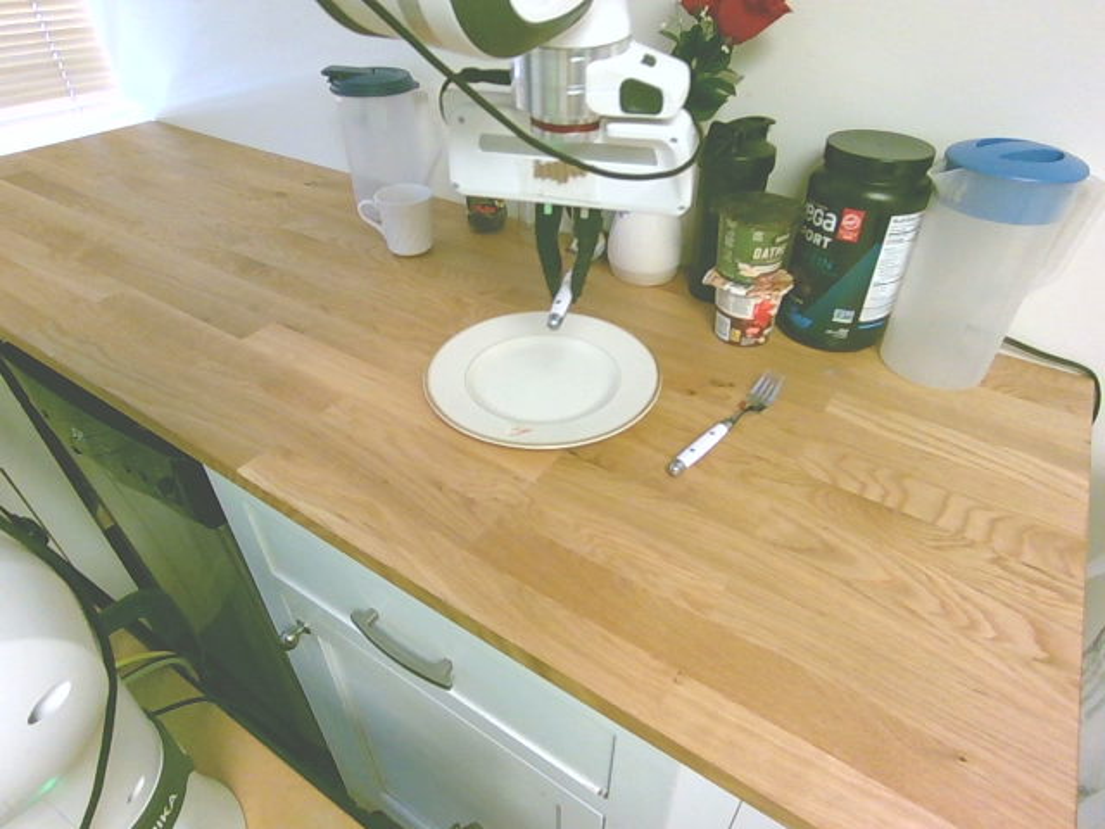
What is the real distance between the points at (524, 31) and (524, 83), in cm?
9.7
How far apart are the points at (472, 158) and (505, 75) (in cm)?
6.7
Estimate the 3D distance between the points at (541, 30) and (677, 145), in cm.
14.5
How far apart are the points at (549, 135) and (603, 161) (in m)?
0.046
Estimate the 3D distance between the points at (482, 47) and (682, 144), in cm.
17.1
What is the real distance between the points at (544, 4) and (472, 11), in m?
0.045
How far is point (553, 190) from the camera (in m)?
0.553
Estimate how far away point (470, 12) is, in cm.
37.4
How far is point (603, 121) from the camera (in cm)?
50.3
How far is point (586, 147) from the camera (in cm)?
52.6
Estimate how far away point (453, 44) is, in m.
0.405
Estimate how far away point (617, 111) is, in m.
0.484
